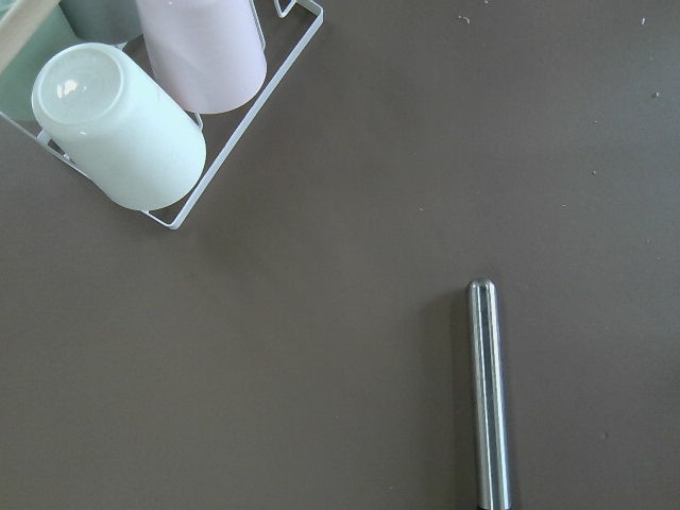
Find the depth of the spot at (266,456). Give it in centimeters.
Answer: ~38.6 cm.
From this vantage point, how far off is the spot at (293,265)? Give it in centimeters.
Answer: ~40.7 cm.
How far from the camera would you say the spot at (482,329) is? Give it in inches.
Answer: ~15.3 in.
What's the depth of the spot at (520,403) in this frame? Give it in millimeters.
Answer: ~401 mm.
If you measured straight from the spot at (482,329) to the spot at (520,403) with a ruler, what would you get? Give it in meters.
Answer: ~0.071 m.
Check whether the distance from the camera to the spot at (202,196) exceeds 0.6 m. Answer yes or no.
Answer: No.
